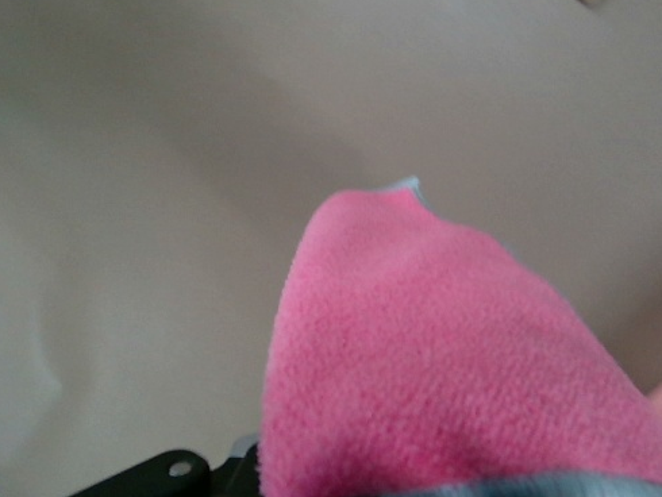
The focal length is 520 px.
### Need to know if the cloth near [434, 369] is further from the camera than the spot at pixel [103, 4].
no

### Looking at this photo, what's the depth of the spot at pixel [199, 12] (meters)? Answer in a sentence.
The spot at pixel [199, 12] has a depth from the camera of 0.488 meters.

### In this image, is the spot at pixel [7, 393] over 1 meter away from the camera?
no

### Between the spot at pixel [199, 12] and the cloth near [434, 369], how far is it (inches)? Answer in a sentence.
The segment joining the cloth near [434, 369] and the spot at pixel [199, 12] has a length of 18.9 inches.

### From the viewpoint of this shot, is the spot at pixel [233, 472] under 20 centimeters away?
yes

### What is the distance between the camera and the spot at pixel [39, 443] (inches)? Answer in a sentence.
The spot at pixel [39, 443] has a depth from the camera of 26.3 inches.

